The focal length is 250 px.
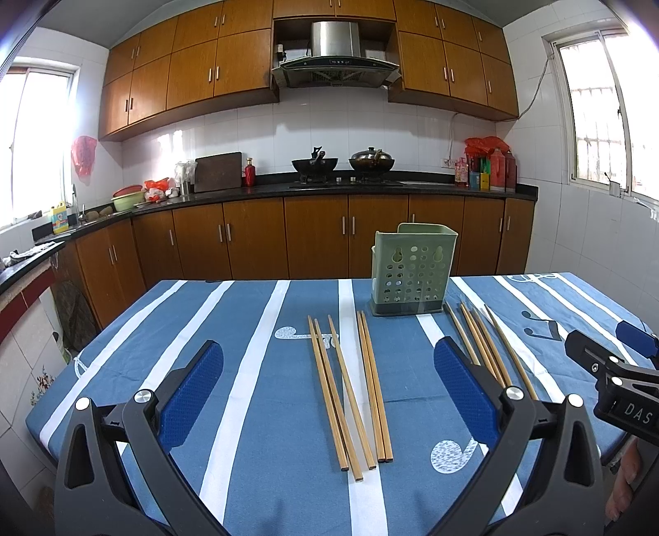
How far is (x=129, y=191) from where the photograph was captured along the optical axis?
1540 millimetres

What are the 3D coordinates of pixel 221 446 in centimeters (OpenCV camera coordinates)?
(-10.2, 17.0, 18.2)

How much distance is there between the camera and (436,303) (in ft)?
1.333

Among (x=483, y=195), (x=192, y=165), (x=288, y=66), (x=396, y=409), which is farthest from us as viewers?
(x=192, y=165)

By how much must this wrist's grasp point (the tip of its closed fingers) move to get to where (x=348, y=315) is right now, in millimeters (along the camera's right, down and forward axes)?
(33, 44, 285)

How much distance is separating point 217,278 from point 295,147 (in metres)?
1.139

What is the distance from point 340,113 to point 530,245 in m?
1.872

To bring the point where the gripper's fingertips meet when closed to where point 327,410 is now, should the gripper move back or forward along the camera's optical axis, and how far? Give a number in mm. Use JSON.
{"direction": "forward", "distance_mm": 104}

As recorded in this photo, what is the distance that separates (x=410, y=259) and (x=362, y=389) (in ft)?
0.667

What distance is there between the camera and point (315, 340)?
1.142 feet

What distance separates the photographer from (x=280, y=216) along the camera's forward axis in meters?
1.443

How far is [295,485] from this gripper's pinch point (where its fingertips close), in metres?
0.151

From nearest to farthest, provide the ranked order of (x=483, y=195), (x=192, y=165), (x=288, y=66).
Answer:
(x=288, y=66) → (x=483, y=195) → (x=192, y=165)

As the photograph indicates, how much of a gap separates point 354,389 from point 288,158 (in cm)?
188.6

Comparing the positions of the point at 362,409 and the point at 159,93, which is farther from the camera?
the point at 159,93

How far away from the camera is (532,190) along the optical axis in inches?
58.06

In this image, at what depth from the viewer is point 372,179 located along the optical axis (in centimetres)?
160.2

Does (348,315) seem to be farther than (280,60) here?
No

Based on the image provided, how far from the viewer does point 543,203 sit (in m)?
1.389

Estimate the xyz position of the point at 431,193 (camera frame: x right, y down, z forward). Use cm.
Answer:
(63.8, -45.6, 144.2)

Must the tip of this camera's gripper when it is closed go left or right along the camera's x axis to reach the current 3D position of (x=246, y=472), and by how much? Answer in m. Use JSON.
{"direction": "left", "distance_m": 0.071}

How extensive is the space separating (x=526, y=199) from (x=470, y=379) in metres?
2.101

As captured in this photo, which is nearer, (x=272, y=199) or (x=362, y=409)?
(x=362, y=409)

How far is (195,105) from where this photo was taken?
136.1cm

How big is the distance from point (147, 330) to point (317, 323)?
0.301 metres

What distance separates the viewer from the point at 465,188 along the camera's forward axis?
1616 millimetres

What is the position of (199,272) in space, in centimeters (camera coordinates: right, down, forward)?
(-86.1, 3.4, 153.5)
